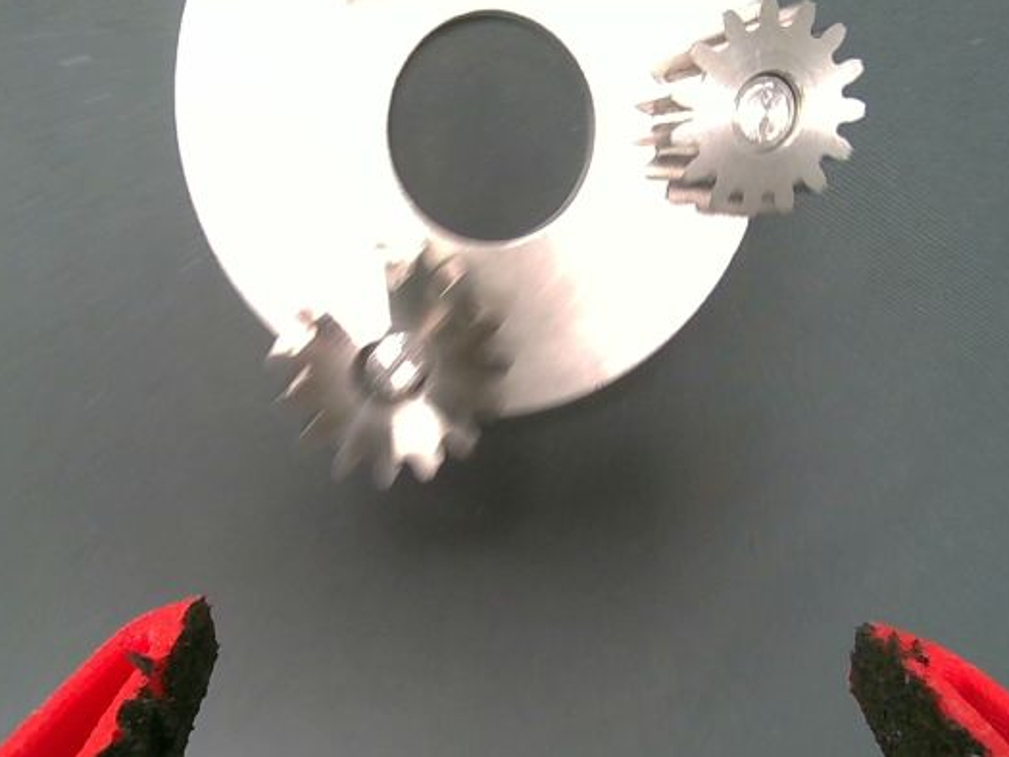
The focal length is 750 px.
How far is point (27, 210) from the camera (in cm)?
17.2
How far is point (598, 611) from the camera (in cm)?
23.2
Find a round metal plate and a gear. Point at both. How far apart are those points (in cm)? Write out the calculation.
Round metal plate: pixel (285, 77), depth ≈ 16.2 cm
Gear: pixel (750, 112), depth ≈ 14.4 cm
Difference across the image ≈ 9.6 cm
Depth difference = 16.2 - 14.4 = 1.8 cm
Total distance = sqrt(difference across the image^2 + depth difference^2) = sqrt(9.6^2 + 1.8^2) = 9.8 cm
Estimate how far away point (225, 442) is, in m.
0.20
